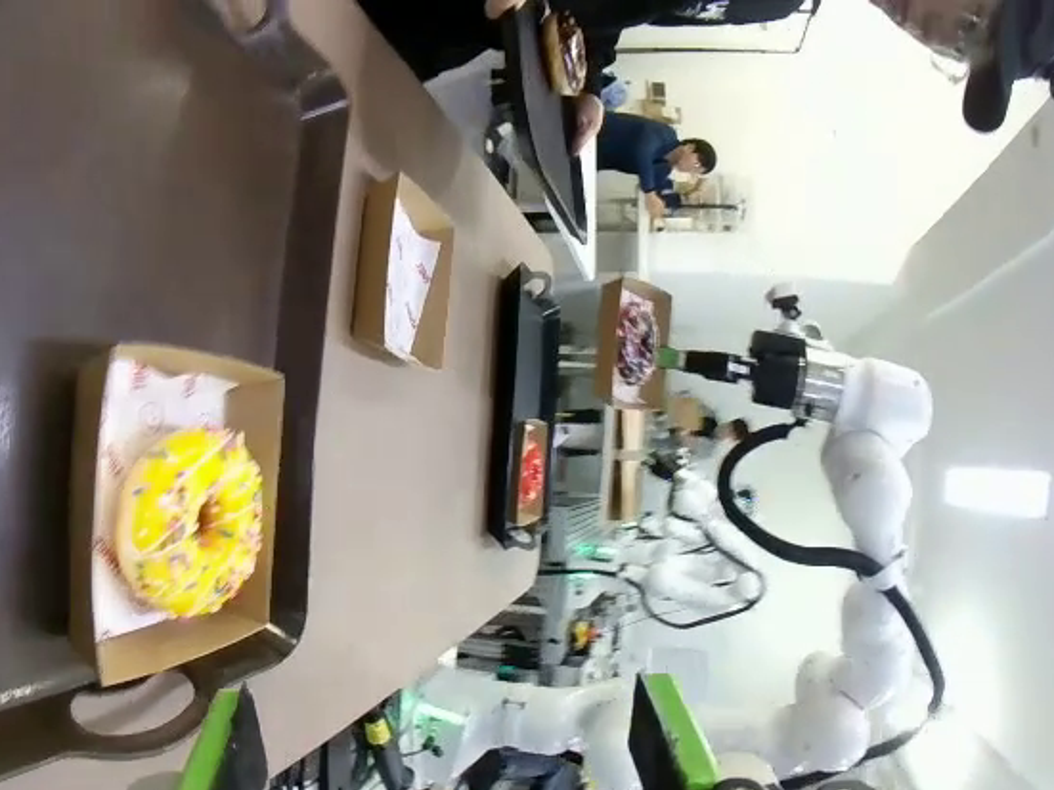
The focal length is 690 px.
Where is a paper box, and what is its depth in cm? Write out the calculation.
Pixel: (624, 291)
Endpoints: (627, 405), (638, 279)
Apparent size = sqrt((638 - 627)^2 + (405 - 279)^2) = 126 px
Physical size ≈ 14.1 cm
Depth = focal length * physical size / apparent size = 690 * 14.1 / 126 = 77.2 cm
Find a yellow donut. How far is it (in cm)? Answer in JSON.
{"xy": [190, 515], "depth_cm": 30.5}
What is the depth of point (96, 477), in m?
0.252
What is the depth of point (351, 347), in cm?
52.6
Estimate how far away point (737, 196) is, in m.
3.953
